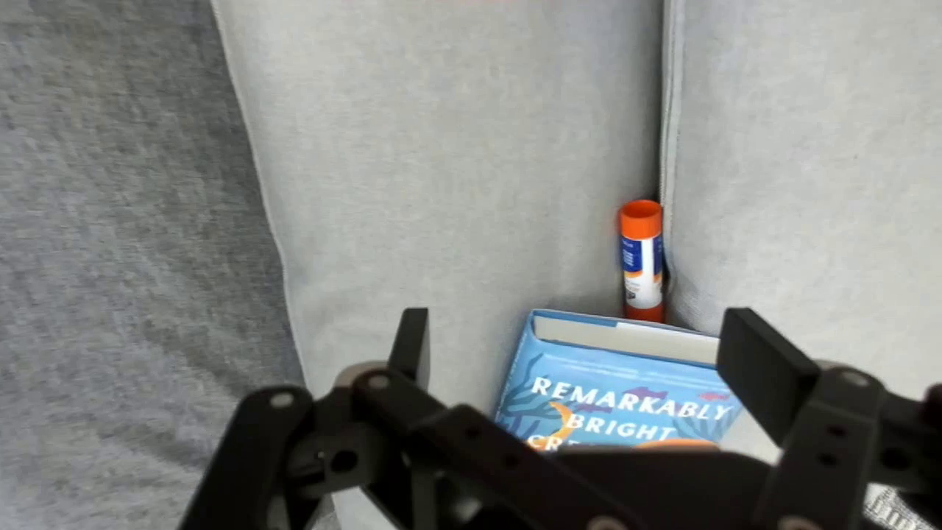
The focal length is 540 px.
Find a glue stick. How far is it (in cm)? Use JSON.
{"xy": [642, 258], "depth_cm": 37.9}
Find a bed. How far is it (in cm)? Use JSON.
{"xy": [132, 258], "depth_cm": 50.1}
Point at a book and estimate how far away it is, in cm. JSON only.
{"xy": [626, 404], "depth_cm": 36.4}
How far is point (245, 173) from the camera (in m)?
0.469
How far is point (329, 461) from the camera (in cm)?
11.2
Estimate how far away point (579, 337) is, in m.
0.361
